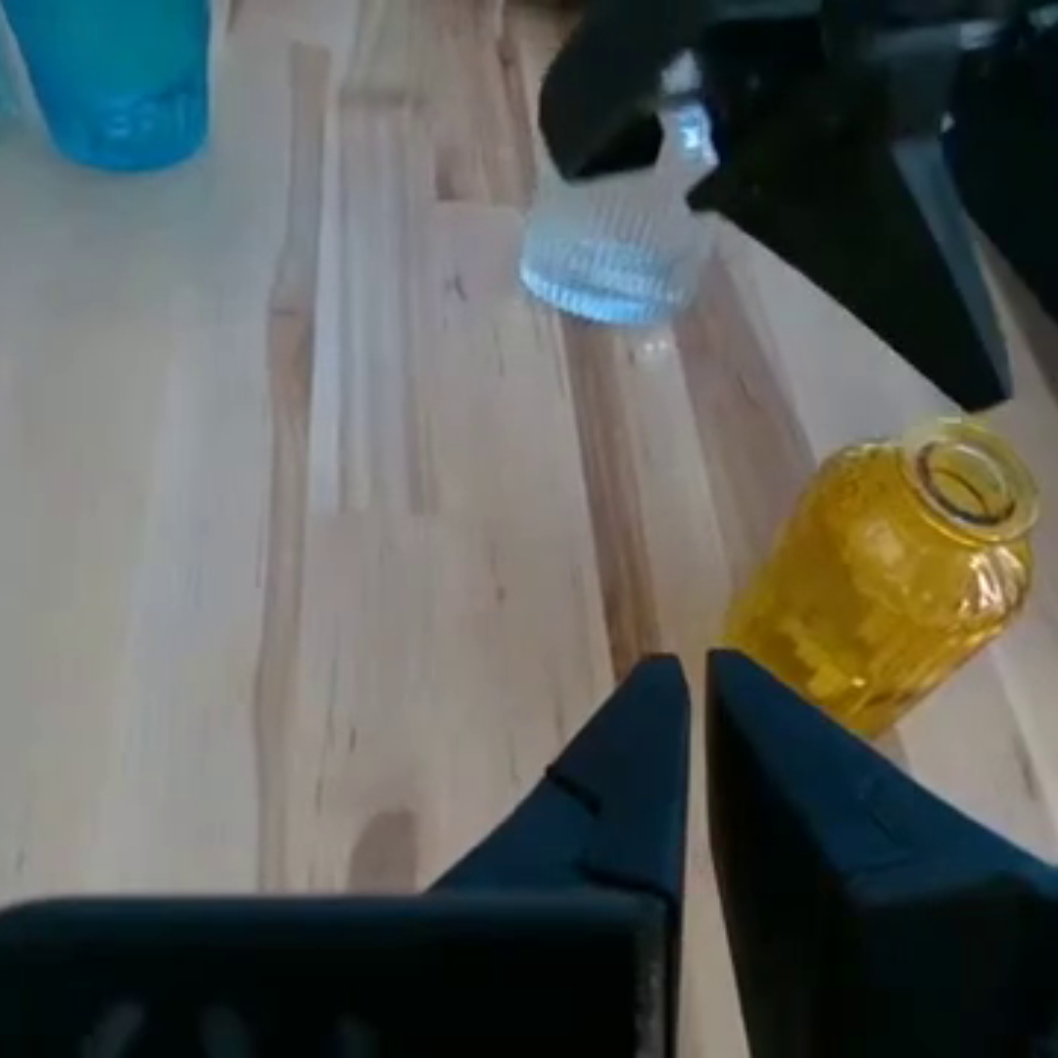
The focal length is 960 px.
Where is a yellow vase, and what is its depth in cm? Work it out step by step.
Position in the image: (889, 586)
Opposite edges: (802, 497), (997, 634)
Size in the image = sqrt((997 - 802)^2 + (634 - 497)^2) = 238 px
Actual size ≈ 5.6 cm
Distance from the camera = focal length * actual size / size in the image = 960 * 5.6 / 238 = 22.6 cm
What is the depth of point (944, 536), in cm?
21.6
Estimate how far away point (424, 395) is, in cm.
32.2
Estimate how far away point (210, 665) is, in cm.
25.1
